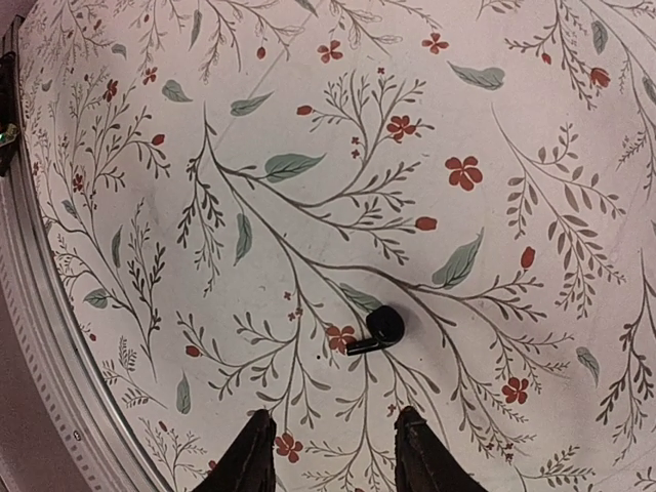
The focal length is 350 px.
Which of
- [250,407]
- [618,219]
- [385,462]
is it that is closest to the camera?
[618,219]

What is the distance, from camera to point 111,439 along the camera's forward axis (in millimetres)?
216

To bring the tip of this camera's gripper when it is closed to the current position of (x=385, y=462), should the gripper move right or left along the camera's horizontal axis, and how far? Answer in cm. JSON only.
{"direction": "right", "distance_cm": 2.8}

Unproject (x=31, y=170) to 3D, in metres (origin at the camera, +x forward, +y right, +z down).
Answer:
(0.253, -0.295, -0.072)

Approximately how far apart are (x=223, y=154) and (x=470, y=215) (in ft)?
0.430

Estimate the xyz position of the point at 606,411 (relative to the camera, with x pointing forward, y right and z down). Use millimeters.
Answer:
(122, 138, 83)

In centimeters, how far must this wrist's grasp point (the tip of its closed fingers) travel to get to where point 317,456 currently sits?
9.6

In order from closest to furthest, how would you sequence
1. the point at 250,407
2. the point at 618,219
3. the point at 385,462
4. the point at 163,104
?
1. the point at 618,219
2. the point at 385,462
3. the point at 250,407
4. the point at 163,104

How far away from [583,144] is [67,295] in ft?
1.175

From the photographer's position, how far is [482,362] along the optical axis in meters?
0.143

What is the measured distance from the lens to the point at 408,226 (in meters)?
0.154

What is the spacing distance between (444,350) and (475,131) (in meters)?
0.100

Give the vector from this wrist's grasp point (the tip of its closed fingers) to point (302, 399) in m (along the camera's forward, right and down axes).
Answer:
(0.074, -0.015, 0.028)

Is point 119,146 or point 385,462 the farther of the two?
point 119,146

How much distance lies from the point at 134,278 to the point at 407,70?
20.2 centimetres

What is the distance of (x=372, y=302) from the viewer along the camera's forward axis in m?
0.158

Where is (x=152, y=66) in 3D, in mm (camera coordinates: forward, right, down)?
(203, -125, -125)

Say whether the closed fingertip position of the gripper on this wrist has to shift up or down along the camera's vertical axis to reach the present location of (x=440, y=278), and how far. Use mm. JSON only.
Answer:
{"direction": "up", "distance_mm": 37}

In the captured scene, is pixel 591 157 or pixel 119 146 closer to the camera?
pixel 591 157

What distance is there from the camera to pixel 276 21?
17.5 centimetres

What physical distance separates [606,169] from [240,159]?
0.607 feet

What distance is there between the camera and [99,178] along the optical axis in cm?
21.5

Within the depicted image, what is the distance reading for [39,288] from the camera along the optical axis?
244 millimetres

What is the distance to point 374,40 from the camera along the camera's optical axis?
0.519 ft

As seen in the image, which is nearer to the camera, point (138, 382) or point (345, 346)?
point (345, 346)

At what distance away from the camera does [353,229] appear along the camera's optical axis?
16.1 cm

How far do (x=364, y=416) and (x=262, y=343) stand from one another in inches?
2.51
